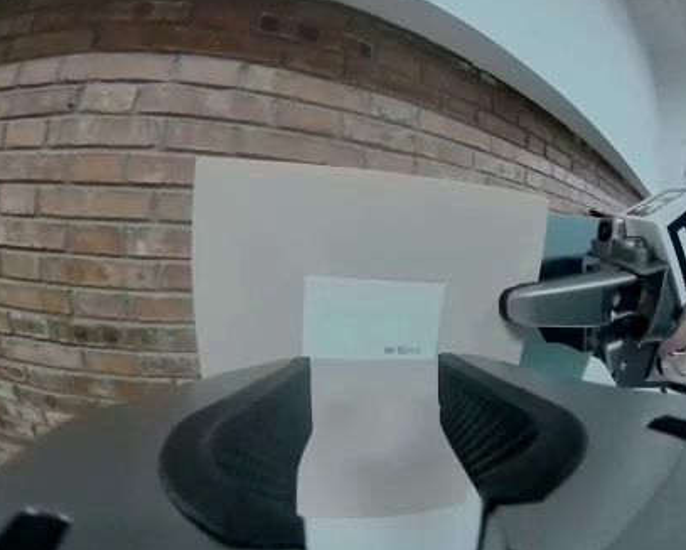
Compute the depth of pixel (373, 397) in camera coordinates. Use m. Somewhere near 0.168 metres.
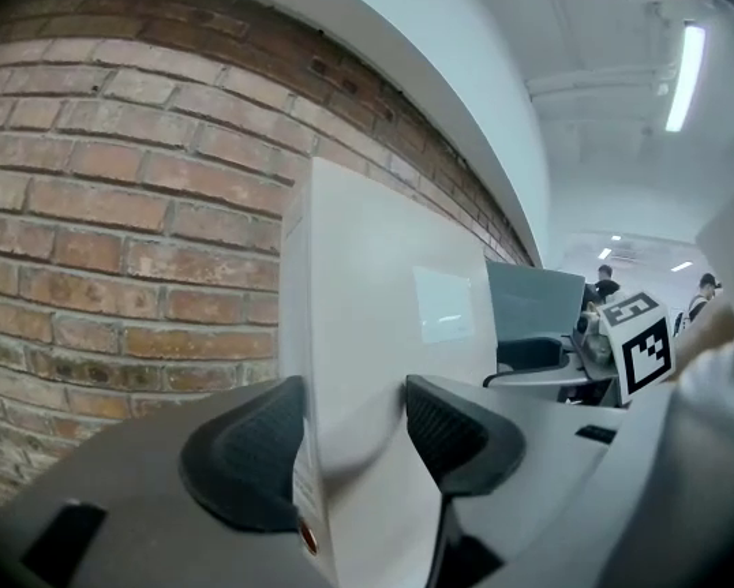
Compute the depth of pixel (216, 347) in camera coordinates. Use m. Somewhere near 0.269 metres.
